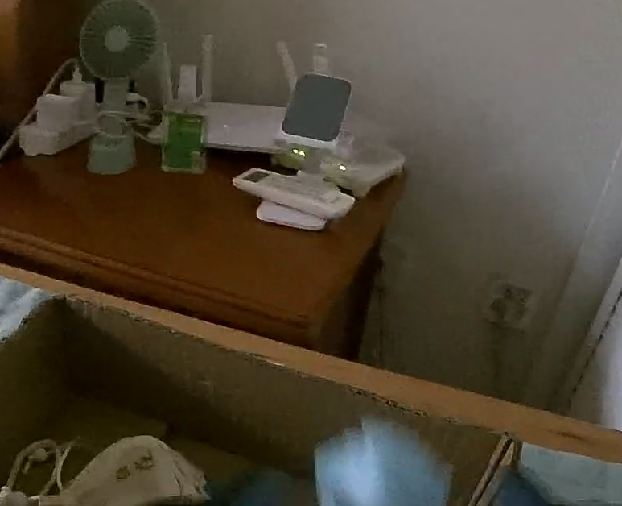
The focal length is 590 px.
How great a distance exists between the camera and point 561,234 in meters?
0.80

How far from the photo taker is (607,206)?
29.35 inches

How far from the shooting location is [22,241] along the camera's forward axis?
56.2cm

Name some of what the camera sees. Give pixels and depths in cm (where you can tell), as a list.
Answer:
- box [9, 406]: 24.2 cm
- pouch [121, 483]: 22.6 cm
- blue face mask [375, 503]

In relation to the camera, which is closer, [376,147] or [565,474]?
[565,474]

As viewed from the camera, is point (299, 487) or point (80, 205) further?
point (80, 205)

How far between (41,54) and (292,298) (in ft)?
1.79

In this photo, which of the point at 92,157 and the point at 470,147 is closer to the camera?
the point at 92,157

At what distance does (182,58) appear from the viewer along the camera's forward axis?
854 millimetres

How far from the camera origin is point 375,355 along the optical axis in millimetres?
995

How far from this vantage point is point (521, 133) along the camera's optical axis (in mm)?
760

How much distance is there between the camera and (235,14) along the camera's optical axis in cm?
80.6

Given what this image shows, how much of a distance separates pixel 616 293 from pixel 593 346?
8.9 cm

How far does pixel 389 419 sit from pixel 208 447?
95mm

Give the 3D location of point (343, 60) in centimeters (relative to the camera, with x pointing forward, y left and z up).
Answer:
(79.2, -3.9, 26.4)

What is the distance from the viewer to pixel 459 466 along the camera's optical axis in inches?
9.36

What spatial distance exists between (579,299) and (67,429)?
746 mm

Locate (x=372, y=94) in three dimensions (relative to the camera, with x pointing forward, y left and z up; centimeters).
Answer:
(80.2, -7.9, 21.8)
